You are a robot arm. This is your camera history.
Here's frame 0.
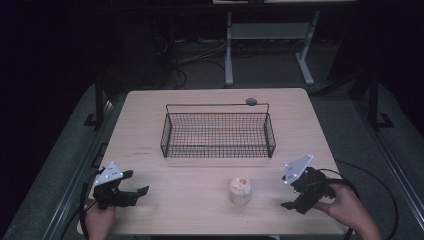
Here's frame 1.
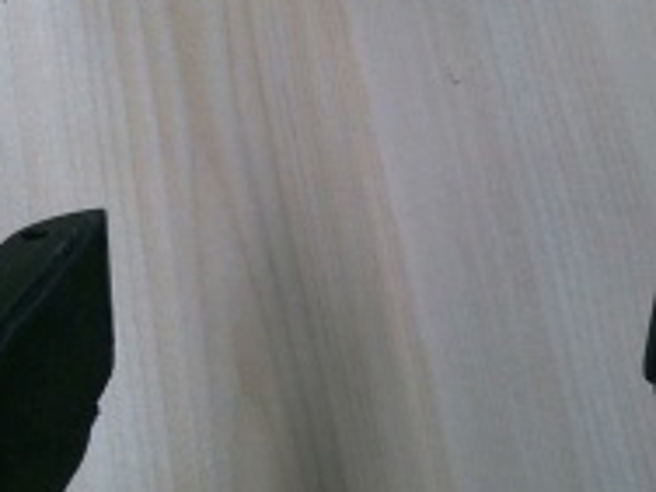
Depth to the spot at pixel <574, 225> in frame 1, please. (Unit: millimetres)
174 mm
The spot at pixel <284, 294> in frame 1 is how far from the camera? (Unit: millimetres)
169 mm
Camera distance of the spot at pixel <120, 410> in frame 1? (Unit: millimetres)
164 mm
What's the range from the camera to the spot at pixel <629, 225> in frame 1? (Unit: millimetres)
175 mm
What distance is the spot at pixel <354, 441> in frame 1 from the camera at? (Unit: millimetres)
167 mm
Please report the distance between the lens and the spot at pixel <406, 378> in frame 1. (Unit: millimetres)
169 mm
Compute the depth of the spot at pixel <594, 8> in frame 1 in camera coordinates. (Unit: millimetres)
179 mm
